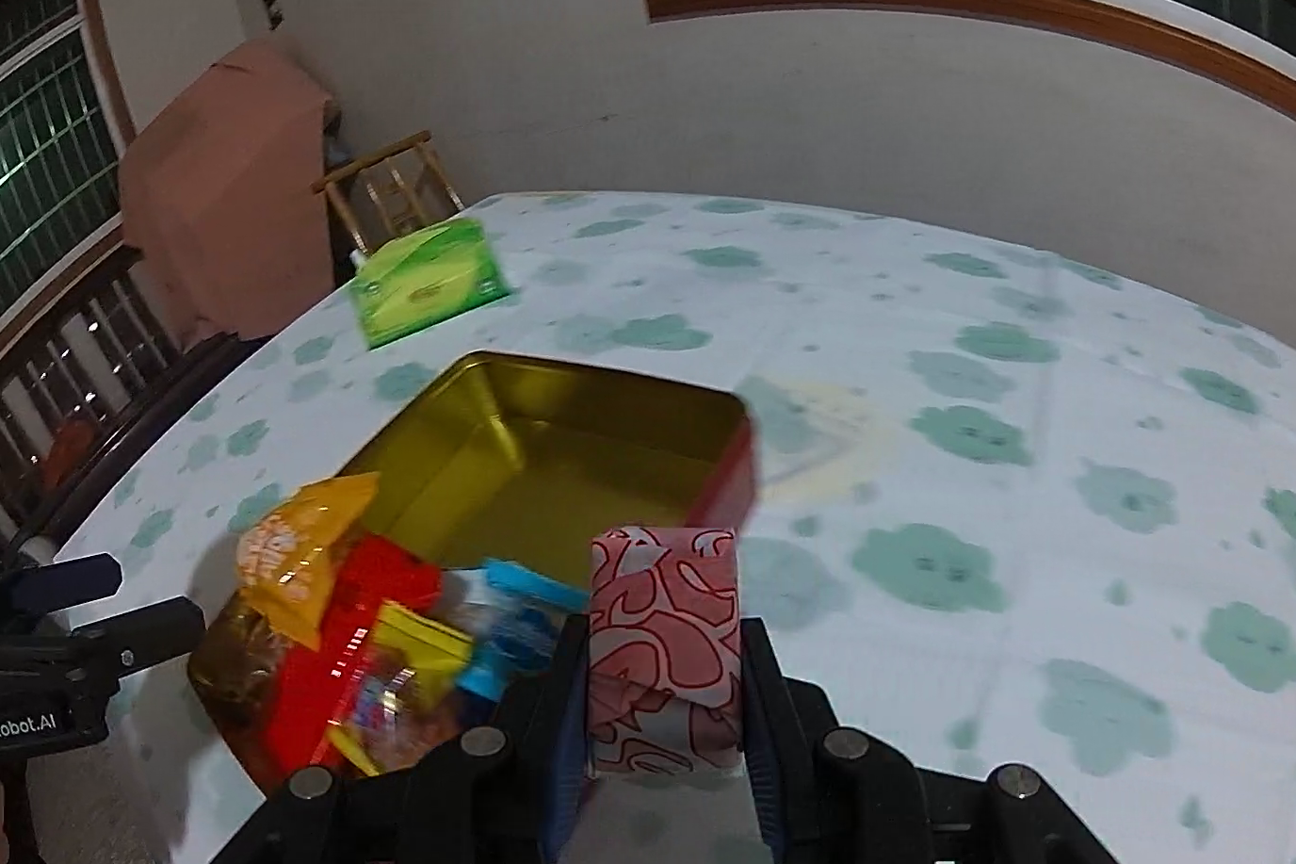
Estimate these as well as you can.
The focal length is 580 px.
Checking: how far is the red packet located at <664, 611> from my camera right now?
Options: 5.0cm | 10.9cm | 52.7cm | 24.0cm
10.9cm
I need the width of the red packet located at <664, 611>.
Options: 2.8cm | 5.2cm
2.8cm
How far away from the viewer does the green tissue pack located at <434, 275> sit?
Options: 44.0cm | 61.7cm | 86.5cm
44.0cm
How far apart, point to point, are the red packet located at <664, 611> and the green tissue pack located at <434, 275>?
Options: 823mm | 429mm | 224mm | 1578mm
429mm
